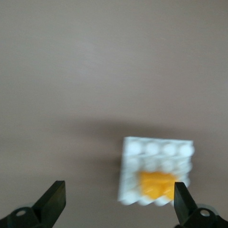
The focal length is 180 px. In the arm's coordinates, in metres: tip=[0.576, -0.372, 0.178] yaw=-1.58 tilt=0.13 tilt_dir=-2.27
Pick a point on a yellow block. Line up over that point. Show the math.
Yellow block: pixel (156, 184)
Going straight down, the gripper lands at: (116, 132)
Error right in the picture ~ 0.070 m
Error up in the picture ~ -0.090 m
Picture right, in the arm's axes = (cos(yaw), sin(yaw)) = (cos(-1.58), sin(-1.58)) = (-0.009, -1.000)
Picture up, in the arm's axes = (-sin(yaw), cos(yaw)) = (1.000, -0.009)
Move = error right * picture right + error up * picture up = 0.070 * (-0.009, -1.000) + (-0.090) * (1.000, -0.009) = (-0.091, -0.069) m
Target = tip + move = (0.576, -0.372) + (-0.091, -0.069) = (0.485, -0.441) m
Distance to move = sqrt((-0.091)**2 + (-0.069)**2) = 0.114 m
Lined up to begin with (within 0.02 m)? 0.114 >= 0.02, so no
